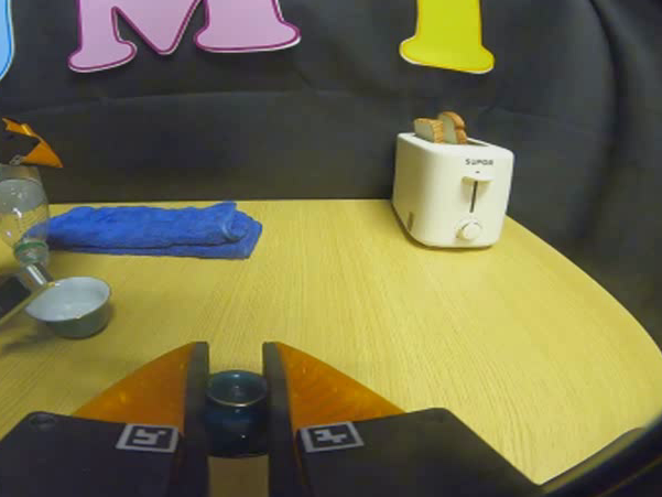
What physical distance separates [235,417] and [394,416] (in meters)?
0.050

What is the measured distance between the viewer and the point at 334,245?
48.6 centimetres

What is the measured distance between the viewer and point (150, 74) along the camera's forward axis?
0.431 m

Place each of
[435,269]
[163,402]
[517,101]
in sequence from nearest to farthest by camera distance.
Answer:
[163,402] < [435,269] < [517,101]

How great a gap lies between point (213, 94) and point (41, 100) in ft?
1.048

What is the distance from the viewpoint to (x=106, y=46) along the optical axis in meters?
0.380

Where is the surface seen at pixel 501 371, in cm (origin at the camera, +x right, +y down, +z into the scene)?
(15.8, 12.2, 27.0)

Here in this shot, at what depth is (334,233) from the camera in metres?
0.523

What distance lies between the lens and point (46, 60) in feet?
1.179

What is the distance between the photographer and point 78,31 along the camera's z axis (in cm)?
35.1

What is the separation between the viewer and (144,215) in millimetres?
499

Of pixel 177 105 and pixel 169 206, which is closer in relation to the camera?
pixel 177 105

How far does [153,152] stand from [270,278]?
34.0 cm

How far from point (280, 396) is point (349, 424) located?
29 mm

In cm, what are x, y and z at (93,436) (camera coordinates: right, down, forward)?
(-5.0, 5.3, 5.7)

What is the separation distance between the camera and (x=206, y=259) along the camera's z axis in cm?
43.6

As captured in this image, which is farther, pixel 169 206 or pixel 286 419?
pixel 169 206

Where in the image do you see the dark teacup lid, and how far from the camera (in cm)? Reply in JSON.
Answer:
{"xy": [236, 398], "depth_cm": 10.4}
